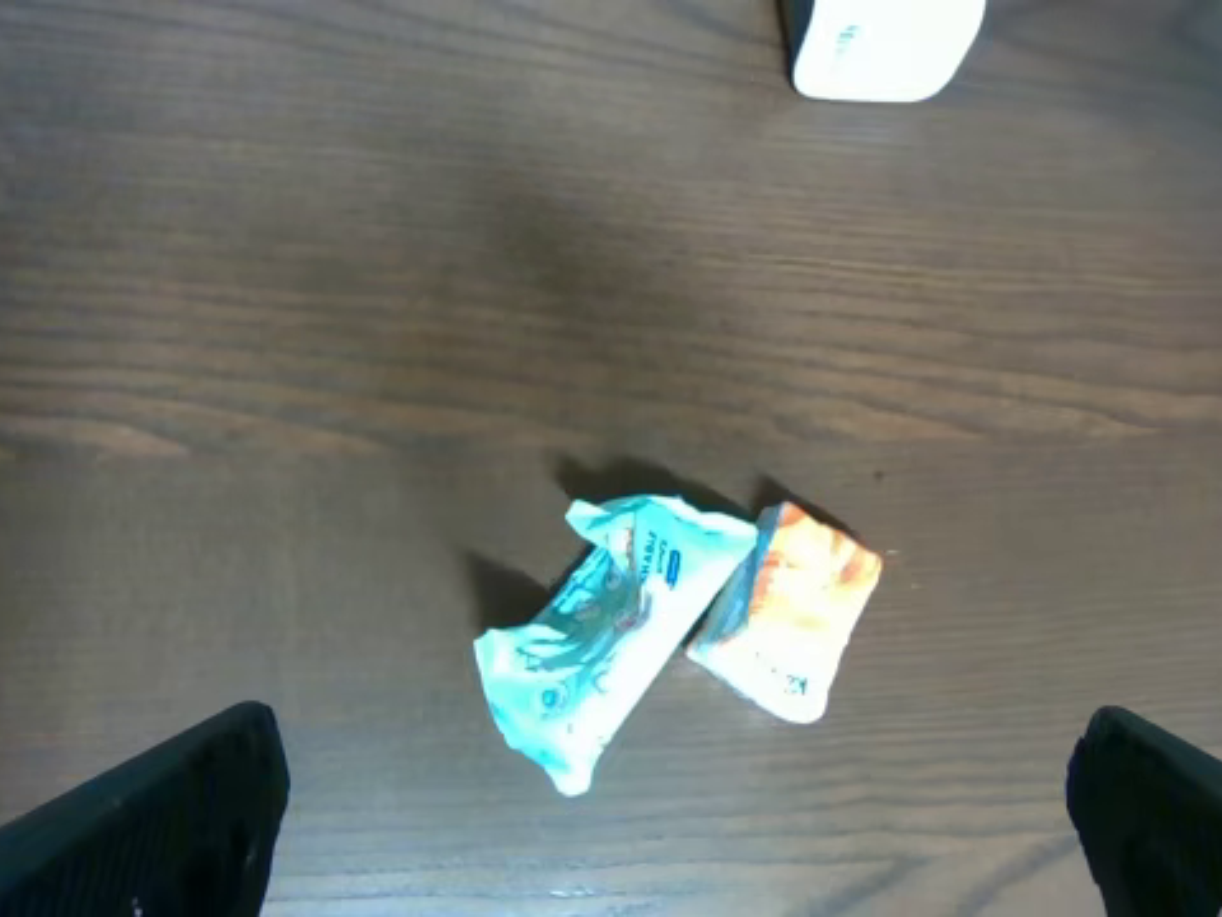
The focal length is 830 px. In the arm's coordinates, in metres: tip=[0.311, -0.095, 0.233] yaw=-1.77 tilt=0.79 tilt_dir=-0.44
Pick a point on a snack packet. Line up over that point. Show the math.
Snack packet: at (568, 666)
Where the gripper would land: (531, 726)
Gap right in the image ≈ 0.012 m
Gap up in the image ≈ 0.021 m
Image right, in the arm's axes = (cos(yaw), sin(yaw)) = (cos(-1.77), sin(-1.77)) = (-0.198, -0.980)
Image up, in the arm's axes = (-sin(yaw), cos(yaw)) = (0.980, -0.198)
Move = gap right · image right + gap up · image up = 0.012 · (-0.198, -0.980) + 0.021 · (0.980, -0.198) = (0.018, -0.016) m
Target = tip + move = (0.311, -0.095) + (0.018, -0.016) = (0.329, -0.111) m
Length of the move = √(0.018² + (-0.016)²) = 0.024 m
Lined up already (within 0.02 m)? 0.024 ≥ 0.02, so no
